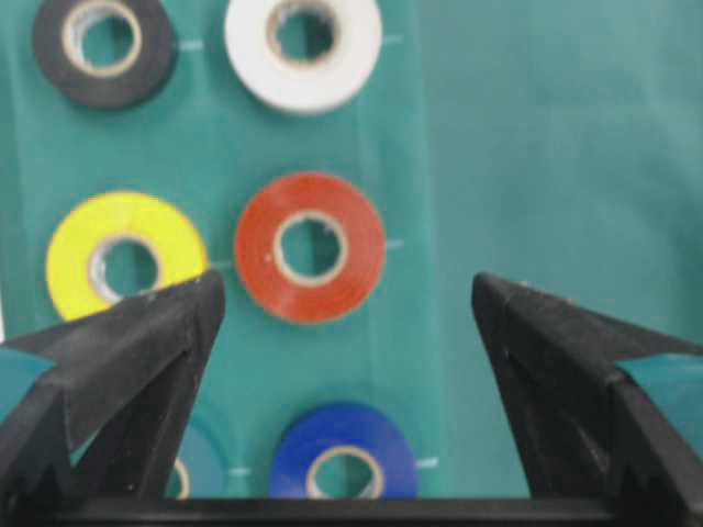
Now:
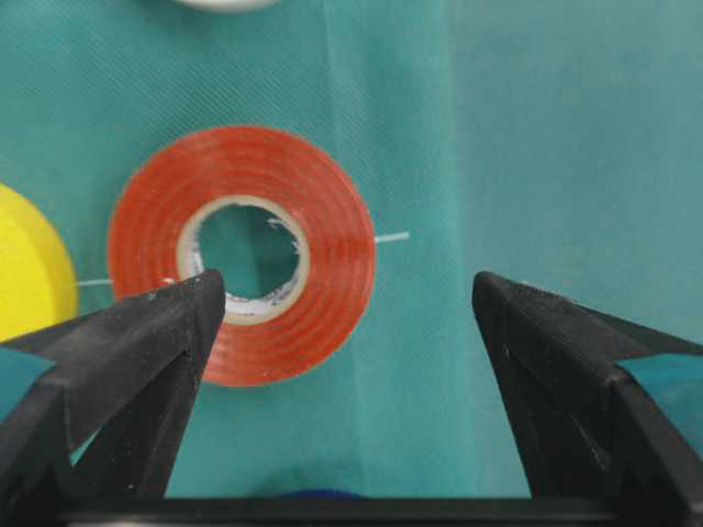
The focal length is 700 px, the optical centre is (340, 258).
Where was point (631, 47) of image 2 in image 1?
[529, 140]
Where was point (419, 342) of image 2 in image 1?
[408, 306]
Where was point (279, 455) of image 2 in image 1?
[322, 375]
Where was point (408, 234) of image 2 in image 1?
[402, 240]
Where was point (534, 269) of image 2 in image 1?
[477, 266]
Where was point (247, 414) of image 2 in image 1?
[303, 348]
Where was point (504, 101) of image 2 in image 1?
[457, 168]
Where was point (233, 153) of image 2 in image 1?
[307, 187]
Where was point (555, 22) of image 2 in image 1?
[485, 126]
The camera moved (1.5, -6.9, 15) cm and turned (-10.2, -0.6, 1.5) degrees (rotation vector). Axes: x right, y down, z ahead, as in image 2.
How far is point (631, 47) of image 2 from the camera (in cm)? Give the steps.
In image 1: (529, 140)
Lens distortion: small
Corrected for the turn = (529, 140) rotated by (10.2, 0.6, -1.5) degrees = (541, 0)
Parallax in x = 541 - 631 = -90 px
Pixels from centre = 541 - 340 = 201 px
Depth = (focal length * move right - pixels from centre * move ahead) / parallax = (700 * 1.5 - 201 * 15) / (-90) = (1050 - 3015) / (-90) = -1965 / (-90) = 21.8 cm
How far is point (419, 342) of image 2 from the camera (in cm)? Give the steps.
In image 1: (408, 306)
Lens distortion: small
Corrected for the turn = (408, 306) rotated by (10.2, 0.6, -1.5) degrees = (415, 179)
Parallax in y = 179 - 342 = -163 px
Pixels from centre = 179 - 258 = -79 px
Depth = (focal length * move down - pixels from centre * move ahead) / parallax = (700 * (-6.9) - (-79) * 15) / (-163) = (-4830 - (-1185)) / (-163) = -3645 / (-163) = 22.4 cm
